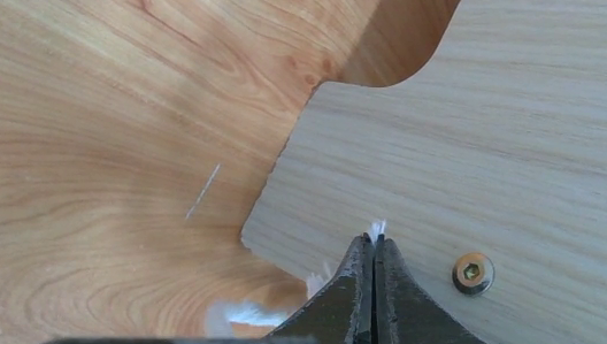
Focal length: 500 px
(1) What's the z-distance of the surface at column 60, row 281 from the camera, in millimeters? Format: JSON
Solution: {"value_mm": 160}
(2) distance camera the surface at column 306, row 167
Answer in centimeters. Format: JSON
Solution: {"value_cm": 19.1}
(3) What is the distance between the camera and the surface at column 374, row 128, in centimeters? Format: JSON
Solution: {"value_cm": 17.7}
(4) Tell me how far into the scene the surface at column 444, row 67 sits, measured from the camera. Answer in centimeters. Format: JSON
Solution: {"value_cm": 16.9}
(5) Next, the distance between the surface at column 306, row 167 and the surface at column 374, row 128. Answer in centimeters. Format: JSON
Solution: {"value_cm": 3.1}
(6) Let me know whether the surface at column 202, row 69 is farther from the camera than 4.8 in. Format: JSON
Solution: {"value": true}
